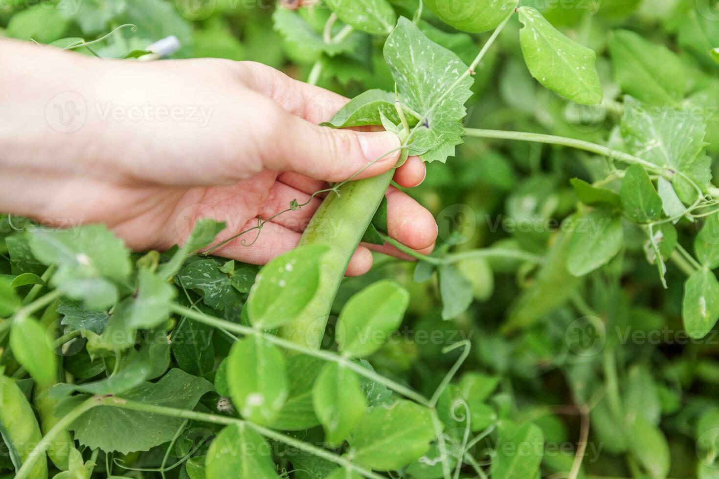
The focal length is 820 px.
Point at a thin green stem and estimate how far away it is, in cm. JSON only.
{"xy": [299, 349], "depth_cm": 30.3}
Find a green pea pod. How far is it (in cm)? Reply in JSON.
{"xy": [341, 244], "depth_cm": 36.6}
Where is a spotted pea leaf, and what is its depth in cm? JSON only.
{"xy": [428, 90], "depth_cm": 37.1}
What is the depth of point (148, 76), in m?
0.334
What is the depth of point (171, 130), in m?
0.323
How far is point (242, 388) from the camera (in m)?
0.282
